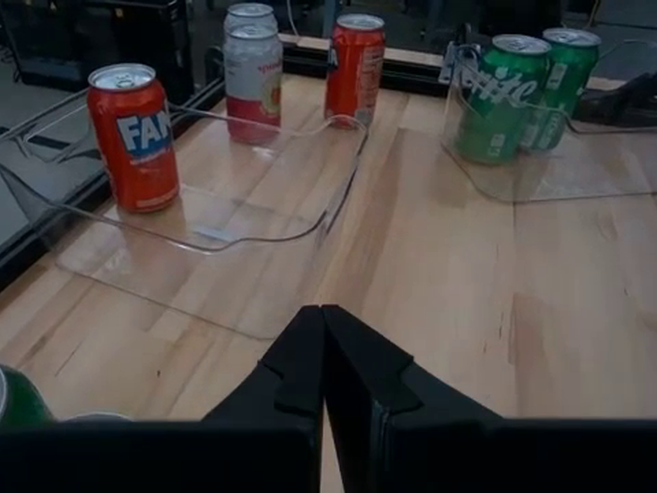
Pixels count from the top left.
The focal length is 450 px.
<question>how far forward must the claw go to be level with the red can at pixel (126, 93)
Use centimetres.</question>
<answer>That'd be 27.3 centimetres.</answer>
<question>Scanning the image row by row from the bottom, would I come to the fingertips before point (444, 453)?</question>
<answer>No.</answer>
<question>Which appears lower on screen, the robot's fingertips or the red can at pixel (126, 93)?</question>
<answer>The robot's fingertips are lower in the picture.</answer>
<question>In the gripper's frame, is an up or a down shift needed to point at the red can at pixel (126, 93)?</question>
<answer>You'd move up.</answer>
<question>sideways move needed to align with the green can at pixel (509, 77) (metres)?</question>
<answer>Probably 0.217 metres to the right.</answer>
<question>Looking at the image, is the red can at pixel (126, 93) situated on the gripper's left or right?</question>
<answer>My answer: left.</answer>
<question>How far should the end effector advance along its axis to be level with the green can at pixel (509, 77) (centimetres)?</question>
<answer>36.8 centimetres from the fingertips.</answer>
